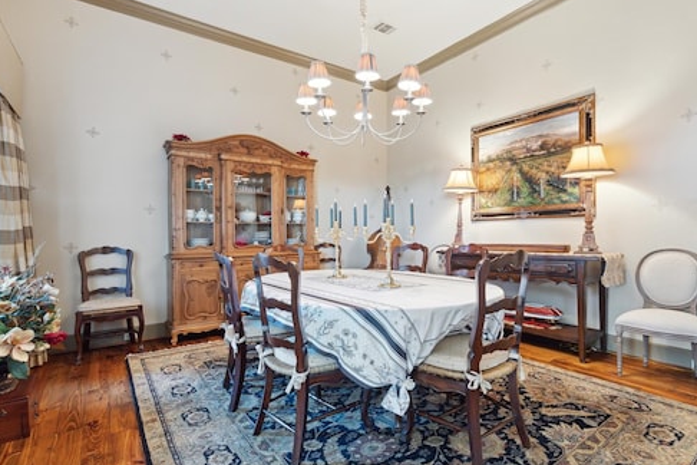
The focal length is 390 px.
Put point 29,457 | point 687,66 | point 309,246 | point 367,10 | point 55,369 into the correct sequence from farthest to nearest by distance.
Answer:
point 309,246 → point 367,10 → point 55,369 → point 687,66 → point 29,457

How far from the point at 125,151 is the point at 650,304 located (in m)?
4.55

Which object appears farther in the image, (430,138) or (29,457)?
(430,138)

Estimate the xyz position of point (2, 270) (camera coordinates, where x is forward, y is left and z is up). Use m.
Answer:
(2.53, 2.08, -0.23)

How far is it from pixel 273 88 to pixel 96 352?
3.13 m

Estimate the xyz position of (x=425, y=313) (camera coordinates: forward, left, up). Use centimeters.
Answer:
(153, -31, -32)

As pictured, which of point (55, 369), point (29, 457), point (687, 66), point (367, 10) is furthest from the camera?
point (367, 10)

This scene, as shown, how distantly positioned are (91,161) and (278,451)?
10.3ft

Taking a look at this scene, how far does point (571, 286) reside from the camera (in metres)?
3.24

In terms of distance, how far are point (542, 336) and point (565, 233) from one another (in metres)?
0.92

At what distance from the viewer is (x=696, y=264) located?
2435 millimetres

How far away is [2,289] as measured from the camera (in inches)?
79.7

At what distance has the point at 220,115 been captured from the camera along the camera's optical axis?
4221 millimetres

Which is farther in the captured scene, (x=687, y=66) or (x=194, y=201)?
(x=194, y=201)

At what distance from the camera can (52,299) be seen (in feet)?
7.02

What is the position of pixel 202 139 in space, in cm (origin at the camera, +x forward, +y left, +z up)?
(410, 146, 94)

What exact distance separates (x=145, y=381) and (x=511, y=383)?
2303mm

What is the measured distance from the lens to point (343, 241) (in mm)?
5027

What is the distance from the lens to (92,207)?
3.63 m

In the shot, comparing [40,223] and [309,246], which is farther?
[309,246]

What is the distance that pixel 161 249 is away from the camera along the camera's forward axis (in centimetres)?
390

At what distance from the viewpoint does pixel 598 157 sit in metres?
2.81

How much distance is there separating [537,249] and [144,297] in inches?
144
